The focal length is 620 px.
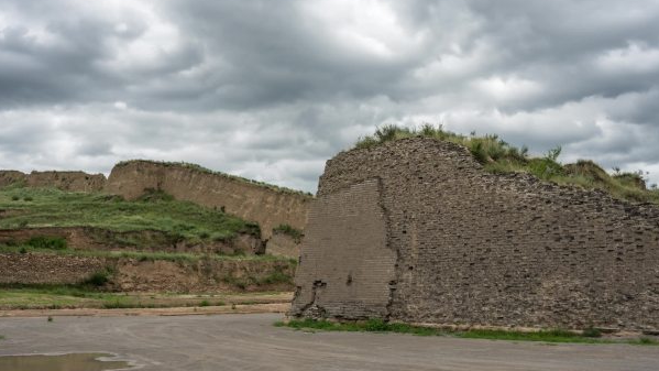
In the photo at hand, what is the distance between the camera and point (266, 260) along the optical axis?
40613mm

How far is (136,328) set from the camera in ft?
55.2

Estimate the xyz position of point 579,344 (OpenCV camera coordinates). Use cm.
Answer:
(450, 286, 1123)

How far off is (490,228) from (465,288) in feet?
5.01

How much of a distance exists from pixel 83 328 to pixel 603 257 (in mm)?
12979

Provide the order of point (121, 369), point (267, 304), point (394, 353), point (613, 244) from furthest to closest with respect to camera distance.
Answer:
point (267, 304)
point (613, 244)
point (394, 353)
point (121, 369)

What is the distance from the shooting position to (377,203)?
16.9 m

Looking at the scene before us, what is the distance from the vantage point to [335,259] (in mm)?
17542

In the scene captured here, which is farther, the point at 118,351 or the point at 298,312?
the point at 298,312

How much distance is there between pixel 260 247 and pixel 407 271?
32359 millimetres

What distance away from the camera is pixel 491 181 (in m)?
14.6

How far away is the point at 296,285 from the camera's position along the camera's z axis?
61.2 feet

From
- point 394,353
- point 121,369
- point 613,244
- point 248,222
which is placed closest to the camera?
point 121,369

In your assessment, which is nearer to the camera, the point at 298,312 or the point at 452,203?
the point at 452,203

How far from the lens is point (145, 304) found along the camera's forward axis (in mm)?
27348

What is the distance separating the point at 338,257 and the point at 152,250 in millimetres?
25676

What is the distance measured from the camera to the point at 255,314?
2538 cm

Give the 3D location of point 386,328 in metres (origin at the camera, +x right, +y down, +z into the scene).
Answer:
(1.41, 3.53, 15.42)

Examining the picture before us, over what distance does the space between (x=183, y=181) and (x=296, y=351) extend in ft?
146

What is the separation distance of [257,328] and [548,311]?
7773 mm

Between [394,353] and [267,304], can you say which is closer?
[394,353]

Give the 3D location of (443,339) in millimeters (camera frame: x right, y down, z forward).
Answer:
(2376, 3197, 12951)

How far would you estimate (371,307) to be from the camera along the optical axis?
52.9ft
